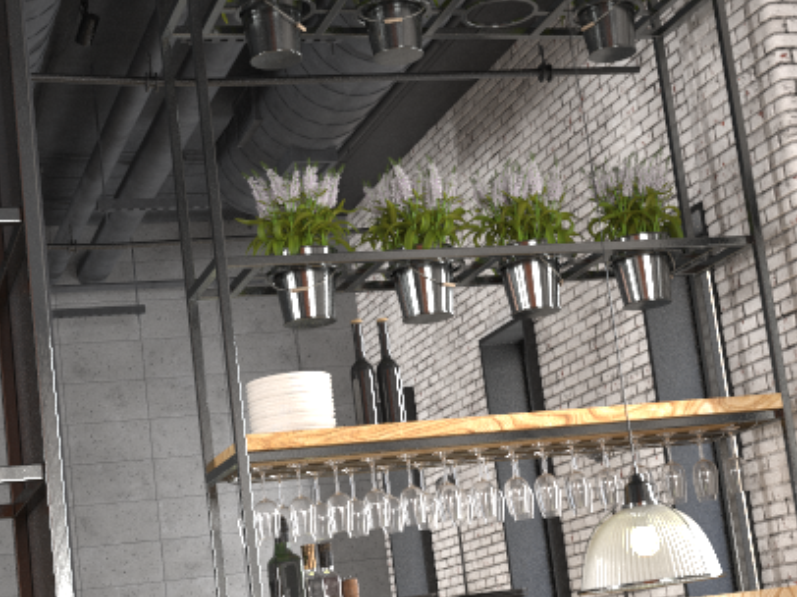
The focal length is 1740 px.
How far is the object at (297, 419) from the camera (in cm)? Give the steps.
Endpoints: (249, 424), (335, 416)
Physical size ≈ 33.9 cm
Apparent size = √((335 − 249)² + (424 − 416)²) = 86 px
Distance from the camera = focal length × physical size ÷ apparent size = 1740 × 33.9 ÷ 86 = 685.9 cm
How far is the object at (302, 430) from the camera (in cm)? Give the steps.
Endpoints: (258, 432), (336, 427)
Physical size ≈ 30.2 cm
Apparent size = √((336 − 258)² + (432 − 427)²) = 78 px
Distance from the camera = focal length × physical size ÷ apparent size = 1740 × 30.2 ÷ 78 = 673.7 cm
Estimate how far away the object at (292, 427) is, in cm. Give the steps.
Endpoints: (248, 430), (333, 427)
Physical size ≈ 33.3 cm
Apparent size = √((333 − 248)² + (430 − 427)²) = 85 px
Distance from the camera = focal length × physical size ÷ apparent size = 1740 × 33.3 ÷ 85 = 681.7 cm
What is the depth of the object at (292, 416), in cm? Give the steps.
Endpoints: (248, 418), (336, 418)
Physical size ≈ 34.2 cm
Apparent size = 336 − 248 = 88 px
Distance from the camera = focal length × physical size ÷ apparent size = 1740 × 34.2 ÷ 88 = 676.2 cm
